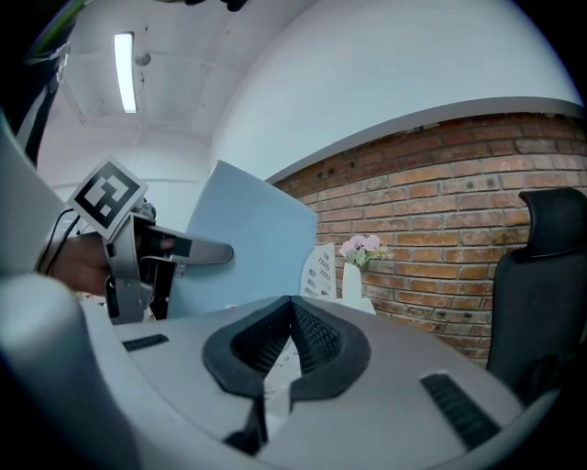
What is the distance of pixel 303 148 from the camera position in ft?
1.956

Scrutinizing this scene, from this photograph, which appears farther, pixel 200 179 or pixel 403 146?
pixel 200 179

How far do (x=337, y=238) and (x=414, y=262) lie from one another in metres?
0.346

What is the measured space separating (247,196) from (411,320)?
2.375ft

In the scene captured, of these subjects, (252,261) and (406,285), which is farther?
(406,285)

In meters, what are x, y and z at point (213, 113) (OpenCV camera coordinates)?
(-1.374, -1.999, 1.726)

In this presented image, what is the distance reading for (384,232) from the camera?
0.496 metres

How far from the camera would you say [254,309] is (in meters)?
0.082

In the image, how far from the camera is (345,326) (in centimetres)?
6.4

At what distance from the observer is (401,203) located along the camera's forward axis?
441 millimetres

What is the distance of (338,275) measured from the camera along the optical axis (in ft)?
2.168

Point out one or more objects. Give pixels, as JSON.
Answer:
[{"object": "white file holder", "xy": [320, 271]}]

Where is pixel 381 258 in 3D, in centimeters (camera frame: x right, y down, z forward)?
(35.8, 11.3, 51.0)

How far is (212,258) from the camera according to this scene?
0.147 metres

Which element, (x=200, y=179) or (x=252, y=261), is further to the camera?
(x=200, y=179)

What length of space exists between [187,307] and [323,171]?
750 mm

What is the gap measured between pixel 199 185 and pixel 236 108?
5.149 ft

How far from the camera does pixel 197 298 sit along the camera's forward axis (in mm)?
145
